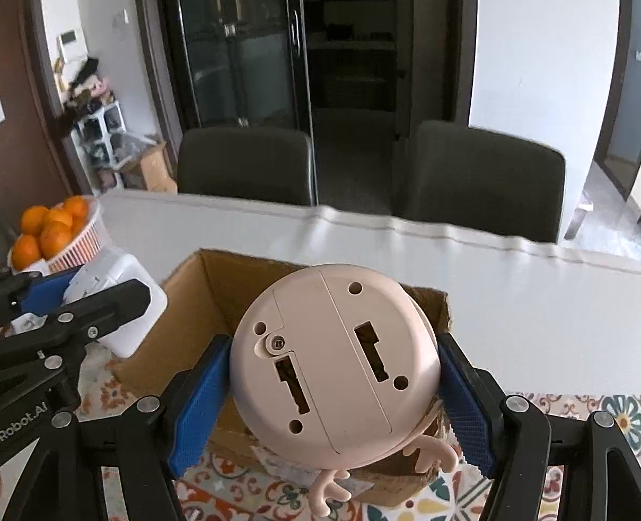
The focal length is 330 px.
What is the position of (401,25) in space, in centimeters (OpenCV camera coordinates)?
(35.2, -104.1, 114.5)

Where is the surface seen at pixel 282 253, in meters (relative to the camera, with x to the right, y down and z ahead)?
(-0.060, -0.010, 0.520)

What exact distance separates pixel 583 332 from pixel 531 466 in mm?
445

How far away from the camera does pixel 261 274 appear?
287 millimetres

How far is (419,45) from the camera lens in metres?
1.156

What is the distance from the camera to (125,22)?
1.166 meters

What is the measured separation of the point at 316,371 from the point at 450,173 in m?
0.663

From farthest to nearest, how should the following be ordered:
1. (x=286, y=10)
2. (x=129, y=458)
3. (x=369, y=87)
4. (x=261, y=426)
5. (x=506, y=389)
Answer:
(x=369, y=87), (x=286, y=10), (x=506, y=389), (x=261, y=426), (x=129, y=458)

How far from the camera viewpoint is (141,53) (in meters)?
1.289

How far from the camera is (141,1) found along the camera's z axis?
1069 millimetres

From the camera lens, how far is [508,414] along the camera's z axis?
67mm

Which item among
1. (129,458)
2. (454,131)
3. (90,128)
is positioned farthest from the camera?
(90,128)

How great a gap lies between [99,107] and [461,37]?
1.842 metres

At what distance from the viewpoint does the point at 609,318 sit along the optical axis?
35.1cm

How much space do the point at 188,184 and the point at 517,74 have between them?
119.2 centimetres

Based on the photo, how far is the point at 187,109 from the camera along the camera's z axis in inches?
62.04

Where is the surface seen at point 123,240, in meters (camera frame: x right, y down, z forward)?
(-0.406, -0.040, 0.586)

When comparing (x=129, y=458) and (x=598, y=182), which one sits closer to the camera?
(x=129, y=458)

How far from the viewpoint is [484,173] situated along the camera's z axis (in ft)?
2.041

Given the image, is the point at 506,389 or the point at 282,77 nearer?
the point at 506,389

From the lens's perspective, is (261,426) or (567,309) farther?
(567,309)

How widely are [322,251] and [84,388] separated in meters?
0.423

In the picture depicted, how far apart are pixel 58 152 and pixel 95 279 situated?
2.210 m
